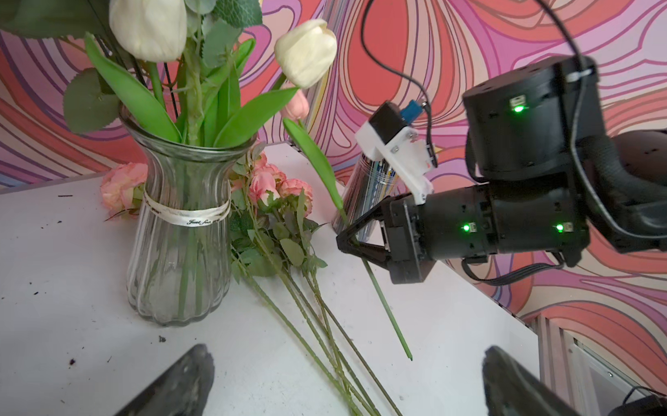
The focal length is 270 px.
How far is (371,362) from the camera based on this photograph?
35.9 cm

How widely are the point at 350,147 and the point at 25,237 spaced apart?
603 millimetres

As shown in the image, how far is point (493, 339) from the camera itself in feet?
1.545

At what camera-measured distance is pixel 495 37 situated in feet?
1.610

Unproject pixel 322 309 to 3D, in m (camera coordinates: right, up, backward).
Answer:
(-0.014, -0.134, -0.389)

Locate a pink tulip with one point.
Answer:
[297, 106]

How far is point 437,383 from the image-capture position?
14.51 inches

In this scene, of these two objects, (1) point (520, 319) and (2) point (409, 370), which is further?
(1) point (520, 319)

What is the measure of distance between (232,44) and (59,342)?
30.4 cm

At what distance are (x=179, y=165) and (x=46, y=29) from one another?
0.093 m

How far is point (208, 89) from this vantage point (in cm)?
19.3

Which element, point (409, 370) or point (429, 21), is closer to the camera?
point (409, 370)

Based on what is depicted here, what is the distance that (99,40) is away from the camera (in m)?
0.165

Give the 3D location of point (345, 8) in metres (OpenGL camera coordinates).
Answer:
(0.029, 0.438, -0.637)

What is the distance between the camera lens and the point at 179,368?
0.085 meters

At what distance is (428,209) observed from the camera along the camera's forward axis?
0.771 ft

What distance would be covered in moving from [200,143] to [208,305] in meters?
0.188

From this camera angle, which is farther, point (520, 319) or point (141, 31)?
point (520, 319)
